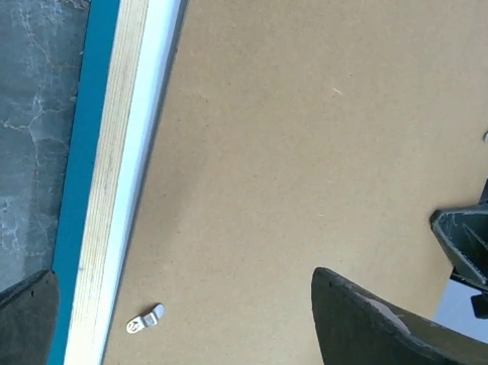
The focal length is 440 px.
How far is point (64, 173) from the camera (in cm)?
19.2
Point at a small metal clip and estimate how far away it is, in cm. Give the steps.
Pixel: (141, 322)
Edge pixels: (127, 332), (163, 309)
Apparent size = √((163 - 127)² + (332 - 309)²) = 43 px
Real size ≈ 2.1 cm
Depth = focal length · real size / apparent size = 440 · 2.1 / 43 = 21.5 cm
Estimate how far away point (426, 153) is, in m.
0.312
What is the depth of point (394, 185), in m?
0.300
